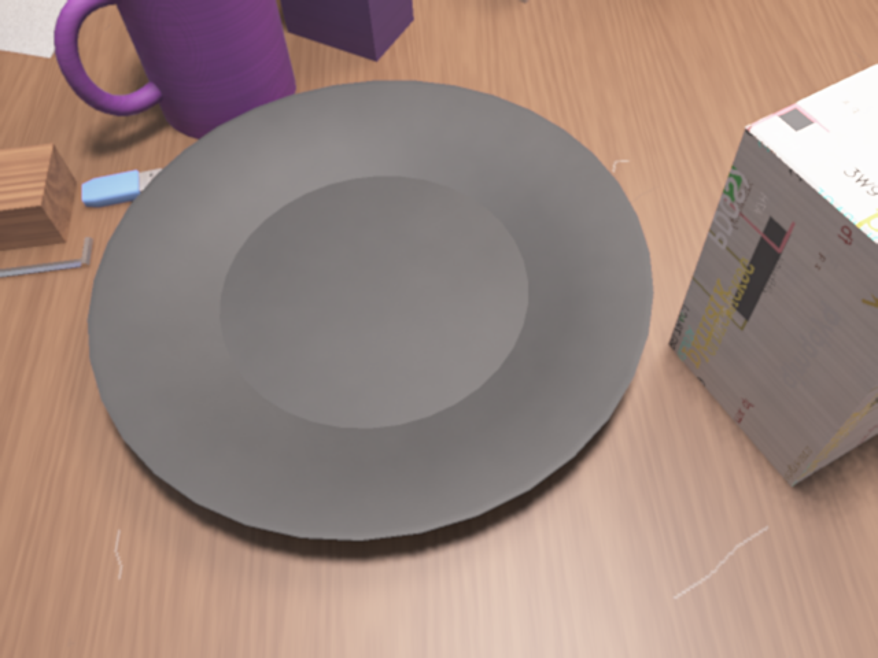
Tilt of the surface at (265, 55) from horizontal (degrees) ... 90
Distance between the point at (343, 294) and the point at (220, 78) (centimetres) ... 12.5
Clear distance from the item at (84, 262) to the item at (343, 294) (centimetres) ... 2.4
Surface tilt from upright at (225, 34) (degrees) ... 0
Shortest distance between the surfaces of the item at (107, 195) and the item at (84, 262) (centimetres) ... 2.0
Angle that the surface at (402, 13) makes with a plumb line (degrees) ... 0
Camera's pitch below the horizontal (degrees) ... 57
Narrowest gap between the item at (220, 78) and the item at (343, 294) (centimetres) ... 0.6
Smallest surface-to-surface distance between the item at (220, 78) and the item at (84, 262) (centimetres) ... 6.1
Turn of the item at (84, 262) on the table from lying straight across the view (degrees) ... 7
